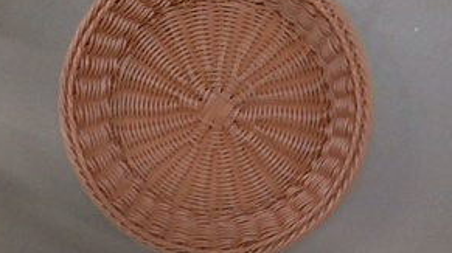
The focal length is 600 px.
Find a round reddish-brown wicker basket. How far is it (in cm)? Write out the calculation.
Location: (216, 81)
Opposite edges: (61, 105), (370, 105)
Size in pixels = 370 - 61 = 309 px
Real size ≈ 28.8 cm
Distance = focal length * real size / size in pixels = 600 * 28.8 / 309 = 55.9 cm
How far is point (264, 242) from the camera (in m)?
0.590
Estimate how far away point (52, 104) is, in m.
0.618
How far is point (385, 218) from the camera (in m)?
0.634
